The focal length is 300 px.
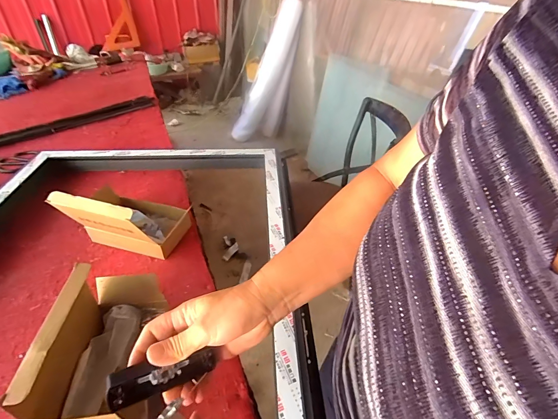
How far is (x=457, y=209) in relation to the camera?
7.41 inches

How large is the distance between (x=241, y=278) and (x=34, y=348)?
1.263m

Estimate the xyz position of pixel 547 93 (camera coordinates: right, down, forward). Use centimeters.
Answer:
(14.7, -6.3, 16.7)

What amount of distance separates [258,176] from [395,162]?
178.1cm

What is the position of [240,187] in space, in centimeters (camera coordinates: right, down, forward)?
(-25.9, -14.6, 204.6)

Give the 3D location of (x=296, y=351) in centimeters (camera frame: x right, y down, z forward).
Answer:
(2.5, 20.5, 44.0)

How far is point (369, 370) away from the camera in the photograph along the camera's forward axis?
0.642 ft

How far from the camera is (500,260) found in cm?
15.7

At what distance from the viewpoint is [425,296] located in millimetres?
185

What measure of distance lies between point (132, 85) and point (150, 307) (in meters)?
1.366

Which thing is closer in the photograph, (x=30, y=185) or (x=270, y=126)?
(x=30, y=185)

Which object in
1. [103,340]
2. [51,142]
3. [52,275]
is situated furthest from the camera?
[51,142]

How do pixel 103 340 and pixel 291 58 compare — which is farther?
pixel 291 58

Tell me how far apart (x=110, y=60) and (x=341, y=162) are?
184.5cm

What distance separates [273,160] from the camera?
2.765ft

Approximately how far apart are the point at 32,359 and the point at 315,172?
2380 millimetres

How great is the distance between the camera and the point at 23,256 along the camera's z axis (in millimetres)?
637

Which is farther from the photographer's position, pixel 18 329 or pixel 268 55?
pixel 268 55

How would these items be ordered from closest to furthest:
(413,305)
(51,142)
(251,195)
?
(413,305) < (51,142) < (251,195)

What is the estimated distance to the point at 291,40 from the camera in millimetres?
2486

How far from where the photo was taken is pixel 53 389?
40.9 cm

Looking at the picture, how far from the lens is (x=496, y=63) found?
0.202 m

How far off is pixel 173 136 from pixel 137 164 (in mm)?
2018
